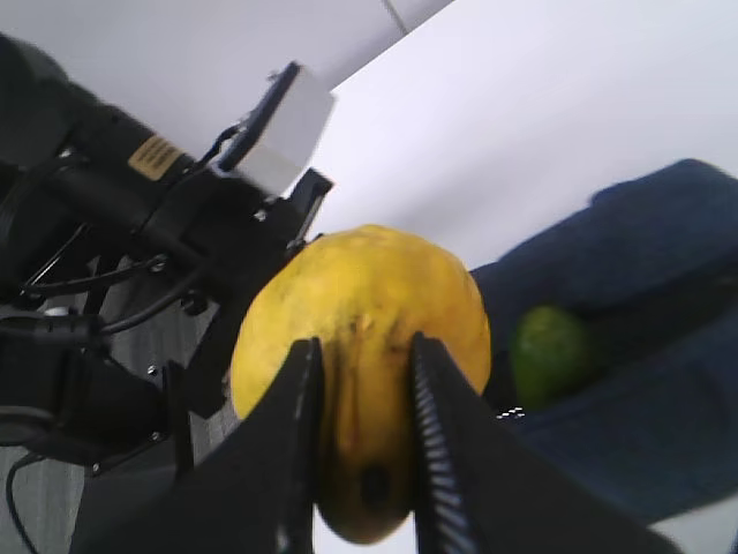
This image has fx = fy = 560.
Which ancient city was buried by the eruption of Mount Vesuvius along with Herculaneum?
Pompeii was buried by the eruption in AD 79.

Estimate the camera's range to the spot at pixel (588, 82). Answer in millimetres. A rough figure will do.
534 mm.

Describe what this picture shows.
A dark gripper holds a smooth yellow object over a white surface, with black robot arm parts on the left and a rounded green object in dark blue fabric on the right.

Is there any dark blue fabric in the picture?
Yes, there is.

